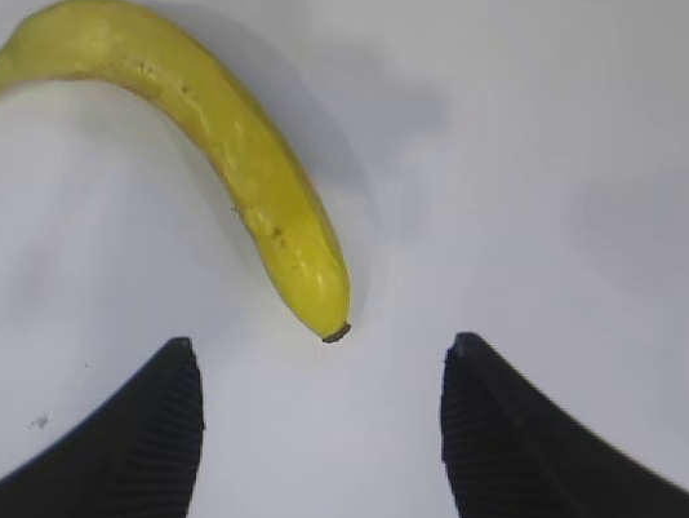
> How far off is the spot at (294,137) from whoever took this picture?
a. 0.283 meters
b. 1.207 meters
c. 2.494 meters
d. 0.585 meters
a
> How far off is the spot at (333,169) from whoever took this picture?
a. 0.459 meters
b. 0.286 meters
b
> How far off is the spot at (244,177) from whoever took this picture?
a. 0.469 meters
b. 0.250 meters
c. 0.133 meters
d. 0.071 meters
b
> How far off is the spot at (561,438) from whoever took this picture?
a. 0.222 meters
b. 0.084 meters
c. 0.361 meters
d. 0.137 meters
b
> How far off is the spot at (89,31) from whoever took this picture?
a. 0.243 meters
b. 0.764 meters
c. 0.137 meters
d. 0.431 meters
a
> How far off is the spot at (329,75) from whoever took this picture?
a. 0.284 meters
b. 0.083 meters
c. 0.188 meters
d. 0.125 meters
a
